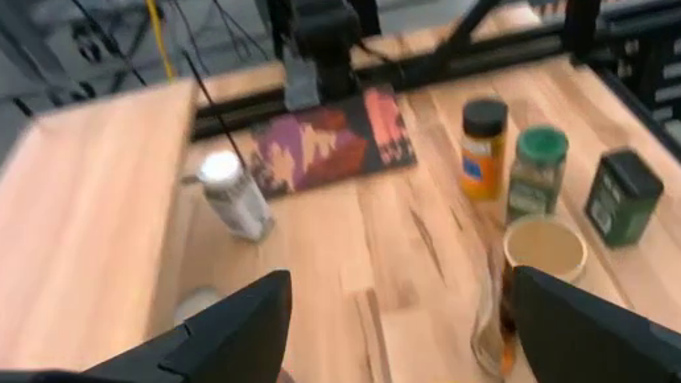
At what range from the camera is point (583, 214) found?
43.8 cm

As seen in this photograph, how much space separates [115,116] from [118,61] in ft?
8.767

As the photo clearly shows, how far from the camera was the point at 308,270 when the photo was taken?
0.467 meters

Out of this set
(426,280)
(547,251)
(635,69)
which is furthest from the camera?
(635,69)

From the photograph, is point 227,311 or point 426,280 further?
point 426,280

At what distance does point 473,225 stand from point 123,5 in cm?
226.2

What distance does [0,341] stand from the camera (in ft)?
0.997

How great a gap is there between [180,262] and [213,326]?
1.574 feet

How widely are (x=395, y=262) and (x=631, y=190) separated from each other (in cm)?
22.9

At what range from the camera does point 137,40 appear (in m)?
2.869

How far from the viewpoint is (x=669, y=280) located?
36.8 cm

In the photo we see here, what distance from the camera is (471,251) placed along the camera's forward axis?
438 mm

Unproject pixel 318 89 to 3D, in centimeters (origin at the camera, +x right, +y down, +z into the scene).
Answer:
(-3.1, -15.3, 65.7)

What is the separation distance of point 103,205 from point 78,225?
25 mm

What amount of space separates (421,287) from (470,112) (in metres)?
0.179

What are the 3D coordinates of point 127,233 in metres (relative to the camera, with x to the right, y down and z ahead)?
(-0.170, 0.034, 0.351)

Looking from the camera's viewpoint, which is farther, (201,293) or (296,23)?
(296,23)

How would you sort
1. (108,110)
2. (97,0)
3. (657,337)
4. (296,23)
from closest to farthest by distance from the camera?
(657,337)
(108,110)
(296,23)
(97,0)

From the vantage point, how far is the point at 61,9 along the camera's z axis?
2.268 m

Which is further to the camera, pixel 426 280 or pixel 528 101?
pixel 528 101

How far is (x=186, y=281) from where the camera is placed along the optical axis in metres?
0.494

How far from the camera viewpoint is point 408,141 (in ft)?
1.827

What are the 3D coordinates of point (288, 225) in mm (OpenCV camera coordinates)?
(-62, 41, 519)
